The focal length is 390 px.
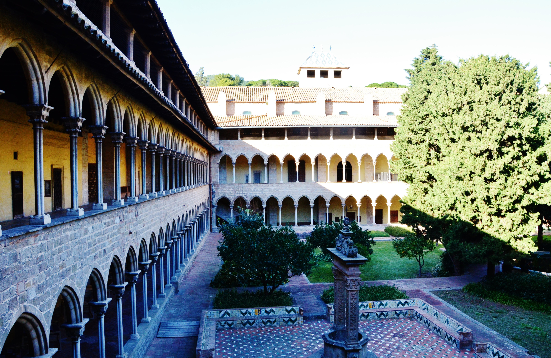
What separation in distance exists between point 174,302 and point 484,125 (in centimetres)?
1365

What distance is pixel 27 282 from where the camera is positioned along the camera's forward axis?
4.85m

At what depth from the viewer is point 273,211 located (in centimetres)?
3350

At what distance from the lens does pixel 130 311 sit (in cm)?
1255

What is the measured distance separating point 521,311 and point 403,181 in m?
10.2

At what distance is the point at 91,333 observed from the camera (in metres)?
11.0

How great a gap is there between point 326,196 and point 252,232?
1802cm

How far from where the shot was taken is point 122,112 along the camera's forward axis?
8641 mm

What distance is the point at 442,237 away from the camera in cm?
1784

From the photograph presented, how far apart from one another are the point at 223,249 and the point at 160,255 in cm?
240

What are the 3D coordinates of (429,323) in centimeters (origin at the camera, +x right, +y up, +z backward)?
(477, -448, -1212)

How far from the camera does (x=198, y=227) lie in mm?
23891

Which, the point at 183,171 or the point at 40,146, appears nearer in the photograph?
the point at 40,146

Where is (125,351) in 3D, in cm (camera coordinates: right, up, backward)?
(-344, -395, -896)

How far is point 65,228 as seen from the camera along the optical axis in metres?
5.86

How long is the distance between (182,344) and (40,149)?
779 centimetres

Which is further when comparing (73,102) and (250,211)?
(250,211)

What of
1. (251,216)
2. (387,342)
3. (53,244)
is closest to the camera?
(53,244)

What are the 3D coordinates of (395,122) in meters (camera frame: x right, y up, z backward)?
(9.66, 4.50, -31.42)

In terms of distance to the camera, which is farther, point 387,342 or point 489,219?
point 489,219

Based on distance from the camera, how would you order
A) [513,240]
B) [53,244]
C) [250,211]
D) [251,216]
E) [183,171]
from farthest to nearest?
[250,211]
[251,216]
[183,171]
[513,240]
[53,244]

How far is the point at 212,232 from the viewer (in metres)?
31.8

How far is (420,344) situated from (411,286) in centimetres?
625
